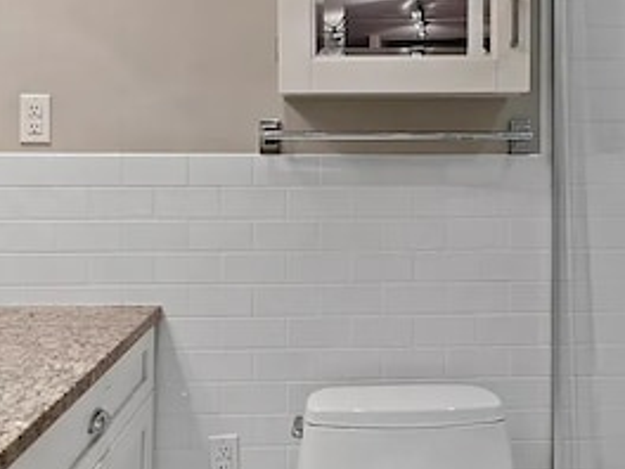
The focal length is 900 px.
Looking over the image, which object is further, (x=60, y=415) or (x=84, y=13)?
(x=84, y=13)

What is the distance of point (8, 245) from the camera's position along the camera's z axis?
2148mm

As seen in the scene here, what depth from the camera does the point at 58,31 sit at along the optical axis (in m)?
2.11

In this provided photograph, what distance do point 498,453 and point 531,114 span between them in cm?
78

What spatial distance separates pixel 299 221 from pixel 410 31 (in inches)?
20.8

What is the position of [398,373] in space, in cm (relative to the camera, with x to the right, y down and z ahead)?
(21, 32, 217)

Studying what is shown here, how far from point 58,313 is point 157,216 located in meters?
0.31

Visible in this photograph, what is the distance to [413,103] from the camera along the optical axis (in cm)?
212

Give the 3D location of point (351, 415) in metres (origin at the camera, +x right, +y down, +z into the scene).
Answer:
(0.08, 0.38, 1.96)

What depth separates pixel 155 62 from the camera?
212cm

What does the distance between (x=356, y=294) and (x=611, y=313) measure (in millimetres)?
587

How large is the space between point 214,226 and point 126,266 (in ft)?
0.74

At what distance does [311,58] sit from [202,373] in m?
0.79

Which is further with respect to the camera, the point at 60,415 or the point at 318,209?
the point at 318,209

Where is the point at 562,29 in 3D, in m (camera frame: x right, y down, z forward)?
(0.60, -0.49, 2.10)

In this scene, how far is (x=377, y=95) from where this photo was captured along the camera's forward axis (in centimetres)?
202

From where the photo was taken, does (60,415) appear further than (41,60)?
No

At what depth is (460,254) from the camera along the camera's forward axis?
216 cm

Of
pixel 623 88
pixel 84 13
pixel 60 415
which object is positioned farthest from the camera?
pixel 84 13

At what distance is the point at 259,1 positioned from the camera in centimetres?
211

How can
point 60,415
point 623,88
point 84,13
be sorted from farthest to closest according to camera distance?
point 84,13 > point 623,88 > point 60,415

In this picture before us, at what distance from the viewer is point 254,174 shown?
2136 mm

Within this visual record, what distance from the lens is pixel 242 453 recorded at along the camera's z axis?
7.16 feet
